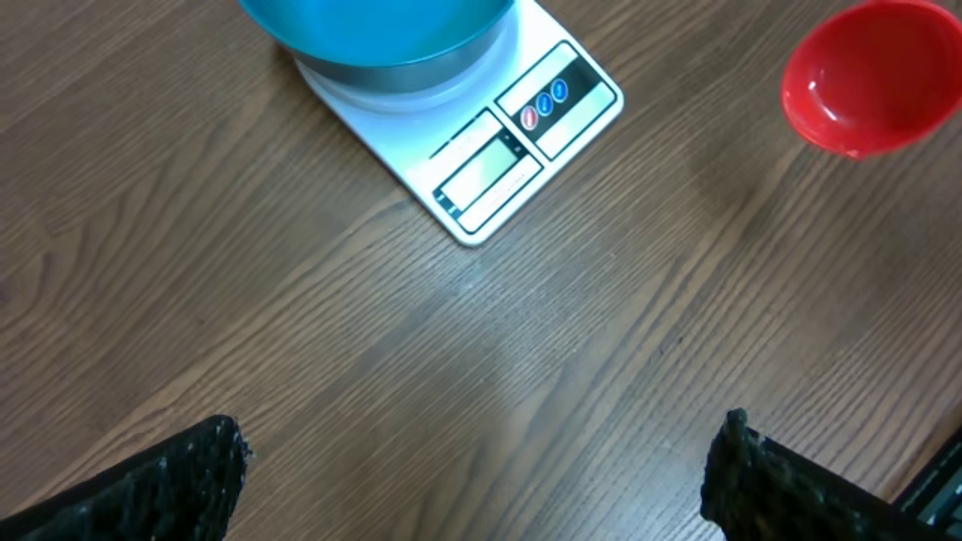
Towing the scoop @ (x=874, y=72) and the round blue TARE button @ (x=546, y=104) away from the lens together, is the round blue TARE button @ (x=546, y=104) the trailing one? Answer: No.
If the true camera distance of the scoop @ (x=874, y=72) were mistakenly recorded as the distance of the round blue TARE button @ (x=546, y=104), would the recorded value for the round blue TARE button @ (x=546, y=104) be too high or too low? Answer: Too low.
To get the scoop @ (x=874, y=72) sliding toward the round blue TARE button @ (x=546, y=104), which side of it do I hit, right or left, camera view? Answer: Right.
Looking from the camera, on which side of the round blue TARE button @ (x=546, y=104) would you fail to find the scoop @ (x=874, y=72), right or left? Answer: Left.
